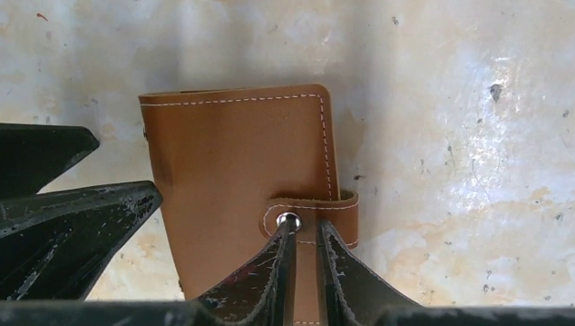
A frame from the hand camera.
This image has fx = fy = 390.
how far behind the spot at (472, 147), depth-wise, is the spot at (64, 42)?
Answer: 1.2 in
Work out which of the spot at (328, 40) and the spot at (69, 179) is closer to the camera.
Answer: The spot at (328, 40)
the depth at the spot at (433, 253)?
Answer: 6.4 in
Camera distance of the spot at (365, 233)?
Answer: 6.6 in
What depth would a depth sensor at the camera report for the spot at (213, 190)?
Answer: 6.5 in
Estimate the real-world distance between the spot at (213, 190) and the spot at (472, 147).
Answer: 4.1 in
